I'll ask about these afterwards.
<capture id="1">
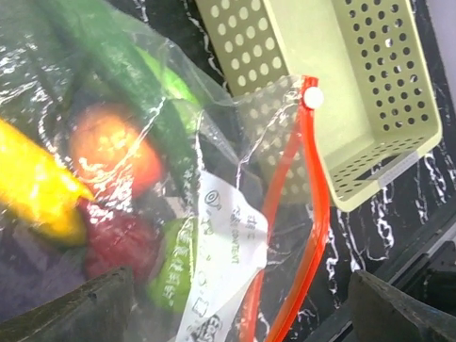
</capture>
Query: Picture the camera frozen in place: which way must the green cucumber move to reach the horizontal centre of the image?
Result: Right
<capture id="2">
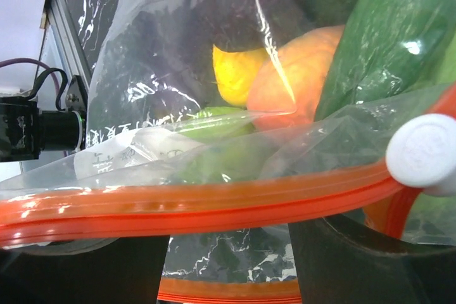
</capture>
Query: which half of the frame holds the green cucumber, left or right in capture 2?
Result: Right
